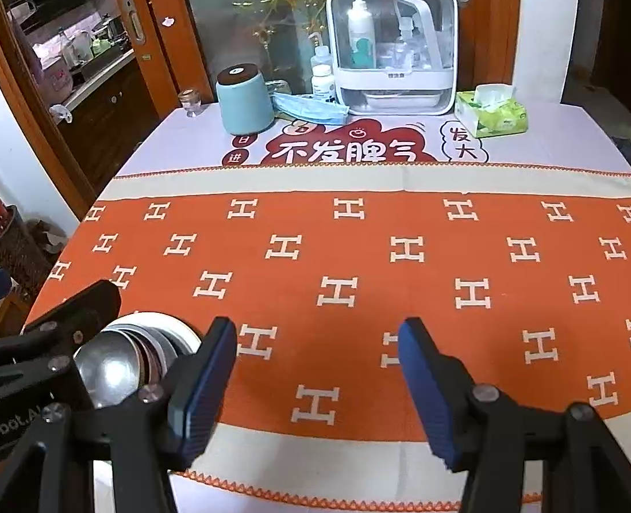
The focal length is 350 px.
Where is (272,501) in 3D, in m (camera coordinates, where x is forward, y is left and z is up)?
(0.292, 0.044, -0.250)

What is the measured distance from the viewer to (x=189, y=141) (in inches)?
29.07

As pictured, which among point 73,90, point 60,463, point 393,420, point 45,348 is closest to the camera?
point 60,463

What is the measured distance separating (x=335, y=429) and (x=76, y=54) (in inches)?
73.39

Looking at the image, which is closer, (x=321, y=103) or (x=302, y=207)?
(x=302, y=207)

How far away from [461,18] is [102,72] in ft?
5.348

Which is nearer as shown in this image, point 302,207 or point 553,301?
point 553,301

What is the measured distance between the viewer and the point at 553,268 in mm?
409

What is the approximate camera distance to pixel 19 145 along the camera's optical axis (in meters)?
1.019

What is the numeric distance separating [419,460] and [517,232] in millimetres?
346

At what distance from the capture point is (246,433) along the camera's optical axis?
1.125 ft

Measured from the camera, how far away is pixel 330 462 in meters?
0.314

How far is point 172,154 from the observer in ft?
2.340

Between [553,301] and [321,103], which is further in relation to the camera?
[321,103]

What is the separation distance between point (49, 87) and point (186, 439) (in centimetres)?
164.5

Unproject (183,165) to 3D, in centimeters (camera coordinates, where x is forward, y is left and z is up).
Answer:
(67.9, 27.7, 18.5)

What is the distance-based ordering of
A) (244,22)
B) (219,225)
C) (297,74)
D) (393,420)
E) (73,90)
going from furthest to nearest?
(73,90) > (297,74) > (244,22) > (219,225) > (393,420)

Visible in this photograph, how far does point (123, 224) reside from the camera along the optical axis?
589 mm

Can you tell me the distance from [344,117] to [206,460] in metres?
0.637

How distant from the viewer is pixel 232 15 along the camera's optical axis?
2.287ft

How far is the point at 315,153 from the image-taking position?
63.9cm

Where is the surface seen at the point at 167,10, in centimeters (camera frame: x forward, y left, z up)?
(65.5, 37.1, 60.2)

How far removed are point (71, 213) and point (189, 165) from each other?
42.09 inches
